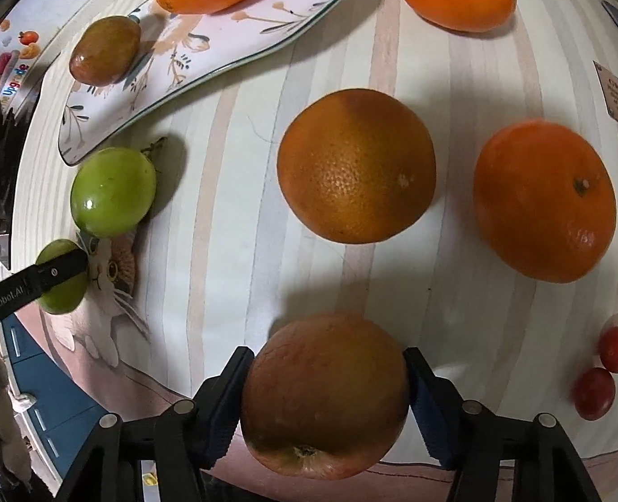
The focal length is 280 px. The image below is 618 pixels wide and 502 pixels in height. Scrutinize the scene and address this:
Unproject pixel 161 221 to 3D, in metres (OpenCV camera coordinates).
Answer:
(-0.089, -0.020, 0.151)

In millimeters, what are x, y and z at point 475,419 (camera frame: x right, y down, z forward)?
(48, 48, 59)

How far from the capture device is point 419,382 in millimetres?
84

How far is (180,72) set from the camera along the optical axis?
141 mm

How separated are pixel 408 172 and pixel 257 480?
0.20 metres

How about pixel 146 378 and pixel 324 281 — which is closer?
pixel 324 281

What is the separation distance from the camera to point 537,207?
6.2cm

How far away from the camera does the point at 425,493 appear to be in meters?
0.11

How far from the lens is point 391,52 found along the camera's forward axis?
112 millimetres

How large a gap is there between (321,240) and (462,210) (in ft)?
0.21

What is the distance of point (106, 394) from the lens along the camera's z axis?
0.610 feet

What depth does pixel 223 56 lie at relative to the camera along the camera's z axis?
0.428 feet

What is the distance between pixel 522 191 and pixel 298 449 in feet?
0.35

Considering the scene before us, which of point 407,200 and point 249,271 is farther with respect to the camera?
point 249,271

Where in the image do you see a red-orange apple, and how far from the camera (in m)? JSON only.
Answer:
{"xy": [323, 398], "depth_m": 0.071}

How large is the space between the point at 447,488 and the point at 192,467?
153 millimetres

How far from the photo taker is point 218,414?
7.1cm

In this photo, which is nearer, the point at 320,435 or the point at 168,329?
the point at 320,435
